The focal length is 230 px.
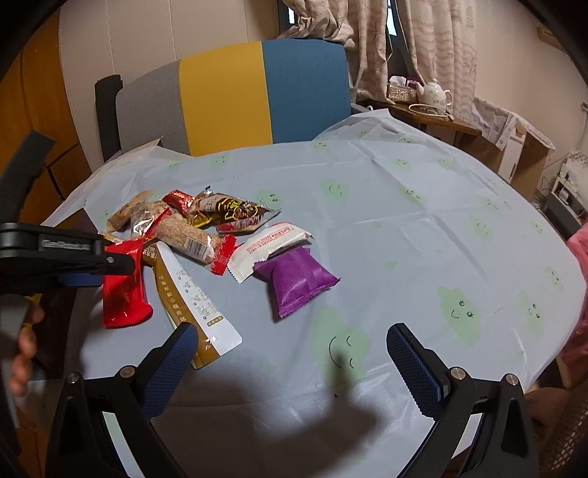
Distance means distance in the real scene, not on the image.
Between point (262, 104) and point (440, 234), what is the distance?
2.919 ft

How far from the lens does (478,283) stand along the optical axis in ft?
0.603

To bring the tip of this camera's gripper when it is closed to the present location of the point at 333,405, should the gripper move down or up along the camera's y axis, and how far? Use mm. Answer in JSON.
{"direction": "down", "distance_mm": 64}

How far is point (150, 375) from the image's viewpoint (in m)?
0.062

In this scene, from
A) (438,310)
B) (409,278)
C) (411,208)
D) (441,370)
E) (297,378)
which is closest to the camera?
(441,370)

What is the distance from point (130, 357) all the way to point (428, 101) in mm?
1324

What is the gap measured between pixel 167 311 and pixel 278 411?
12.2 cm

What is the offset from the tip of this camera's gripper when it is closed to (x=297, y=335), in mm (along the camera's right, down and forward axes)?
(3, 25, 38)

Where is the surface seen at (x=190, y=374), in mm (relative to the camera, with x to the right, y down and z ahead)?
(-78, 91, 144)

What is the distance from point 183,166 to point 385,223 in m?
0.411

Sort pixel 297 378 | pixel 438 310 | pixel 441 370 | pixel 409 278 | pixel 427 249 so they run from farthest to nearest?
pixel 427 249, pixel 409 278, pixel 438 310, pixel 297 378, pixel 441 370

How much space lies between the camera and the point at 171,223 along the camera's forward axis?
22.9 cm

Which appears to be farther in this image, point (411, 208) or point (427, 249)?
point (411, 208)

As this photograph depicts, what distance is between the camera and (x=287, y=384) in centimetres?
14.0

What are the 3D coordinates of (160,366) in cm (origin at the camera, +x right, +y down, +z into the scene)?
(-5.0, 4.2, 6.9)

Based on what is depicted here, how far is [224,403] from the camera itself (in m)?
0.129

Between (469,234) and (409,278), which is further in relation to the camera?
(469,234)

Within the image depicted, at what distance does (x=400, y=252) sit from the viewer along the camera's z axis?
22.3cm

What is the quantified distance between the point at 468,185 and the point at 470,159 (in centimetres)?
22.1

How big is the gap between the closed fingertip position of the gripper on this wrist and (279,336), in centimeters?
4.7

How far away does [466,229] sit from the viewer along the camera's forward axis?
0.245 meters

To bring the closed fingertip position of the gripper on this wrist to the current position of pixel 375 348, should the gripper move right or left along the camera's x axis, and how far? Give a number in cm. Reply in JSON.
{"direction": "right", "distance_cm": 6.2}

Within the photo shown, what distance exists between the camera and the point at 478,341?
0.140m

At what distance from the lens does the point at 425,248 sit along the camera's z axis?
225 millimetres

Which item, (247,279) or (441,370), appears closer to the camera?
(441,370)

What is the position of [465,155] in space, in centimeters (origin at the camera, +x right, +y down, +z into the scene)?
(48.8, -28.5, 45.0)
